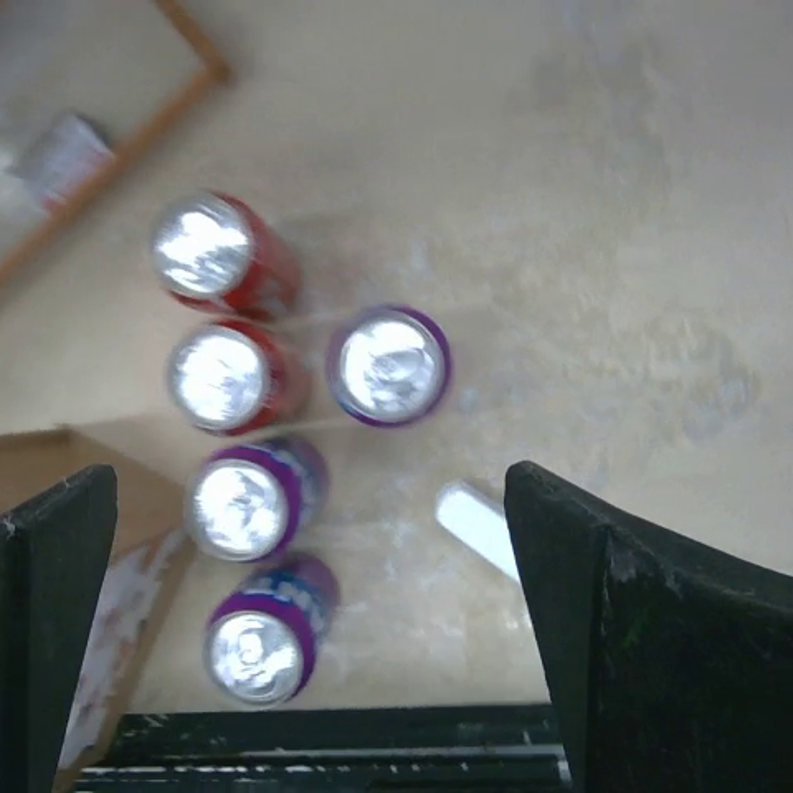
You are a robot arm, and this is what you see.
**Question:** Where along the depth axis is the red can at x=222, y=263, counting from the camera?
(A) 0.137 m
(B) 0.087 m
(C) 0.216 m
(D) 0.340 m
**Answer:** D

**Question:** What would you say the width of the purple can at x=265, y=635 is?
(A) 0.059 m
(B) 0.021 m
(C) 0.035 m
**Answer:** A

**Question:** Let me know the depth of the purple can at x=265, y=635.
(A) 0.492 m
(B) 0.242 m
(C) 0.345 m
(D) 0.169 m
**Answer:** C

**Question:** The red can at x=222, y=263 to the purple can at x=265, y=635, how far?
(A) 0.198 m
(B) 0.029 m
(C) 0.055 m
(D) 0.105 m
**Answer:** A

